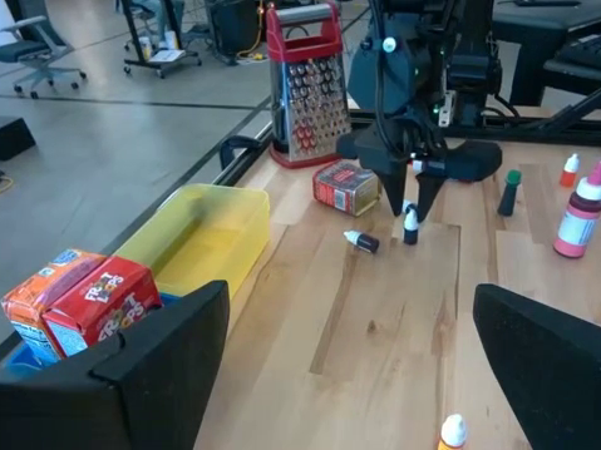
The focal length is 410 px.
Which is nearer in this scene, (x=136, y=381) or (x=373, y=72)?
(x=136, y=381)

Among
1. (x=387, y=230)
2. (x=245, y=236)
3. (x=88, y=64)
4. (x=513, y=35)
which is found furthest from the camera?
(x=88, y=64)

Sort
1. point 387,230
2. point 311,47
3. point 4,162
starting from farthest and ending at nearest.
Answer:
point 4,162 > point 311,47 > point 387,230

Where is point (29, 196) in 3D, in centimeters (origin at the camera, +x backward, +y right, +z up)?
(-213.6, -140.0, 14.8)

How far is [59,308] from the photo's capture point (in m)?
0.302

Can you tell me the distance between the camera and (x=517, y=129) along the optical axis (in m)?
0.592

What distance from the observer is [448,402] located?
1.044ft

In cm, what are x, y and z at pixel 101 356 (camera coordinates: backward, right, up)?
(-6.7, -3.3, -2.2)

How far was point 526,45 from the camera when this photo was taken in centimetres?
69.9

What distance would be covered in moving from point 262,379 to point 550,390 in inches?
12.09

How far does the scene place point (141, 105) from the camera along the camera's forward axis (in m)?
2.873

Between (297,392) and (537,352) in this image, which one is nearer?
(537,352)

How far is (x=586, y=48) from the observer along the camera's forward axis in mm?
633

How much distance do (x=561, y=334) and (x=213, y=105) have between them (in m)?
2.882

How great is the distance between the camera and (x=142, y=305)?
34.2 centimetres

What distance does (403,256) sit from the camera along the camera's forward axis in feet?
1.447

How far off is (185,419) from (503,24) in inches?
32.97

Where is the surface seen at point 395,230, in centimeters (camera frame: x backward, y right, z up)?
(-47.3, 11.2, -0.6)

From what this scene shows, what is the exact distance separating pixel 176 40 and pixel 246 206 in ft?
10.385

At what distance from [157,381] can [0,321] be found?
1.826 m

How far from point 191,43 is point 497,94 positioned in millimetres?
3414

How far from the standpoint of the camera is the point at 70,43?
3736 millimetres

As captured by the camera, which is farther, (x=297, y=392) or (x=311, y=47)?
(x=311, y=47)
